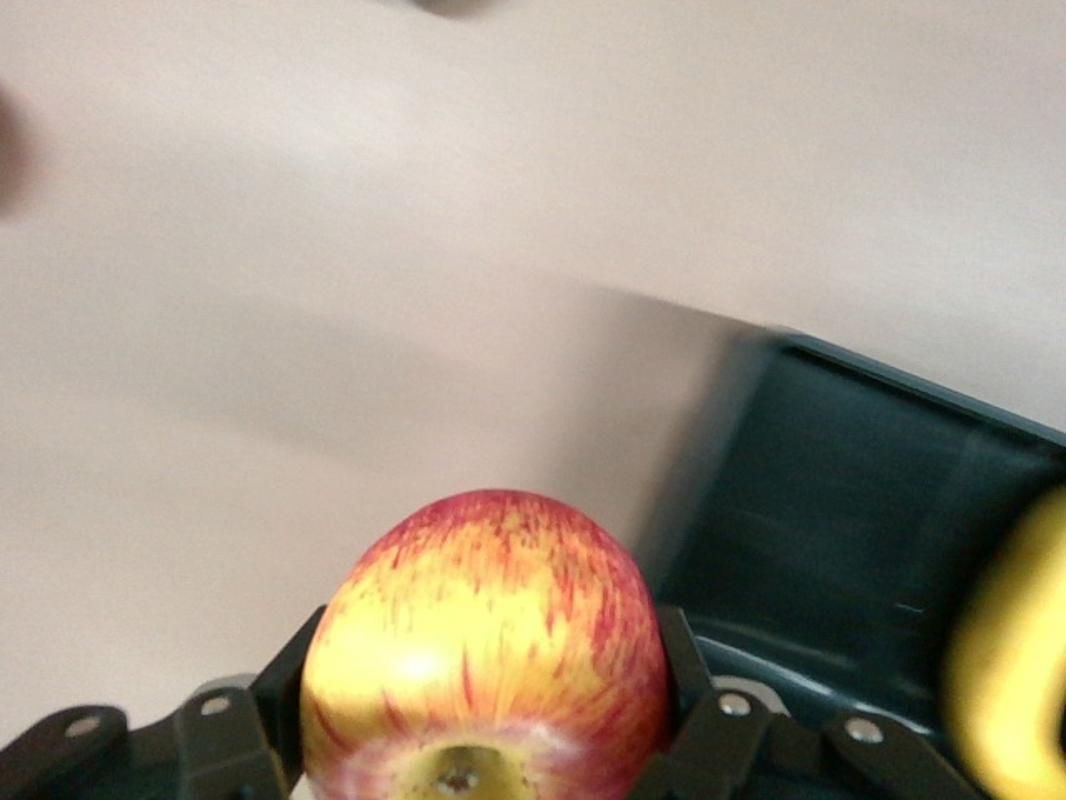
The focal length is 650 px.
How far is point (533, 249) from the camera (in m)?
0.327
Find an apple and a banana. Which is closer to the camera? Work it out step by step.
Apple: pixel (487, 662), depth ≈ 10.2 cm
Banana: pixel (1005, 665), depth ≈ 30.8 cm
Depths: 10.2 < 30.8
Closer to the camera: apple
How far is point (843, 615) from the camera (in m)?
0.354
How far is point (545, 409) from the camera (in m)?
0.349
